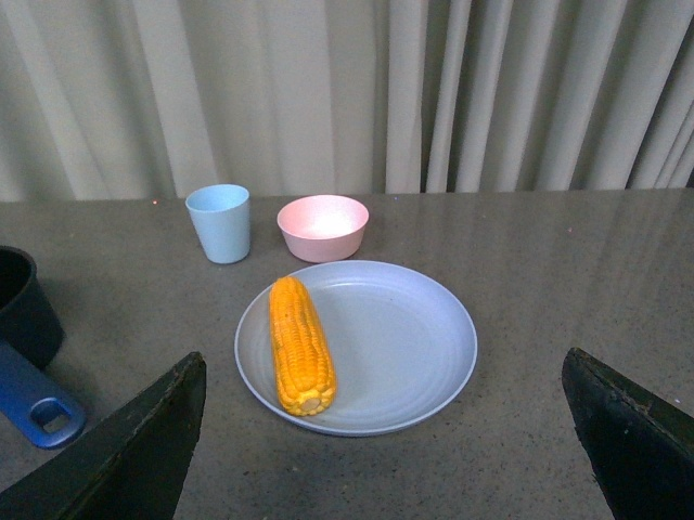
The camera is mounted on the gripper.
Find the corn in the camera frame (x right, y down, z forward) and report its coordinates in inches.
-1.3, 3.3, 13.3
